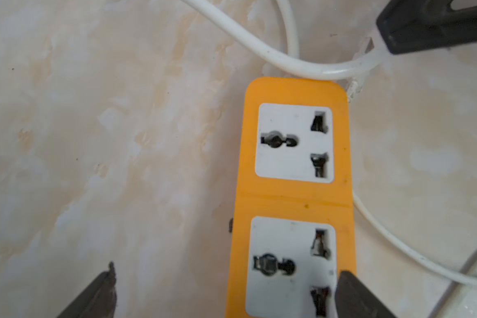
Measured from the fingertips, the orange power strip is 0.03 meters away.
